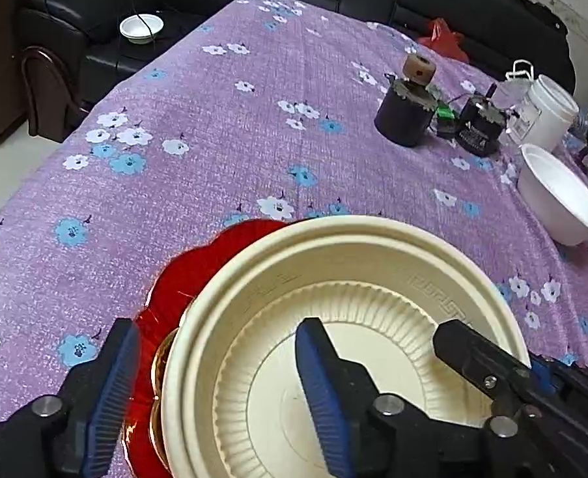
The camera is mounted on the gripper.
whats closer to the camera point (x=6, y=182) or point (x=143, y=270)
point (x=143, y=270)
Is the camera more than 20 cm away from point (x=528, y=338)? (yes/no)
yes
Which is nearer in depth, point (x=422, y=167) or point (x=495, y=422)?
point (x=495, y=422)
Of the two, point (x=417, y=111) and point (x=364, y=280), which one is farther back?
point (x=417, y=111)
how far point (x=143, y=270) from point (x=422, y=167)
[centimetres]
30.1
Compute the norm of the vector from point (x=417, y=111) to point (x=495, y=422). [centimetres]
37.0
